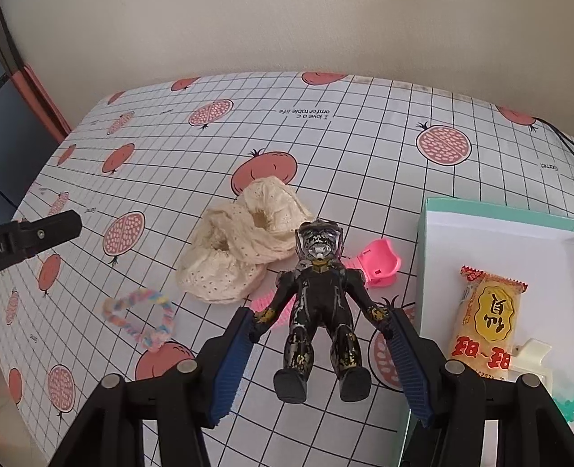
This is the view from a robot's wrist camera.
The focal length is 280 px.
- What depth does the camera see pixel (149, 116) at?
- 0.443 m
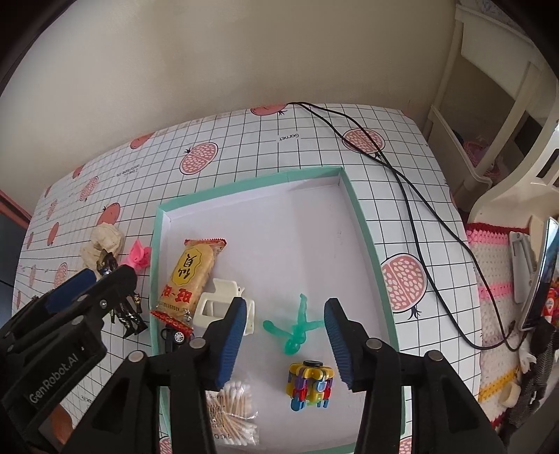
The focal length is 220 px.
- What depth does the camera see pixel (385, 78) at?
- 0.300 m
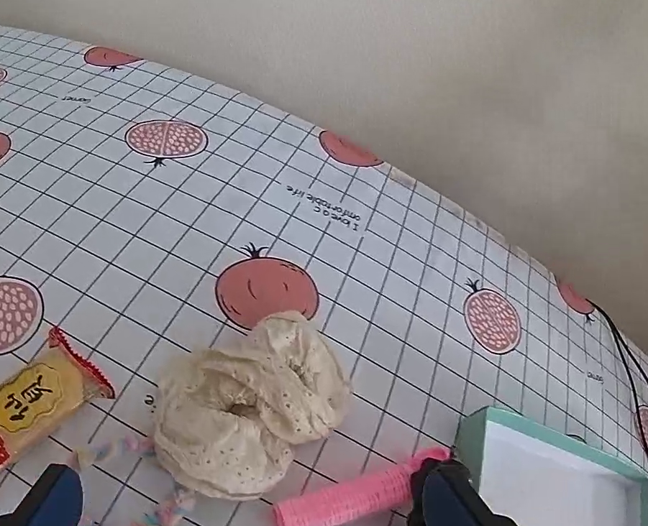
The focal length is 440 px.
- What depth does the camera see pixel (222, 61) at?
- 0.496 m
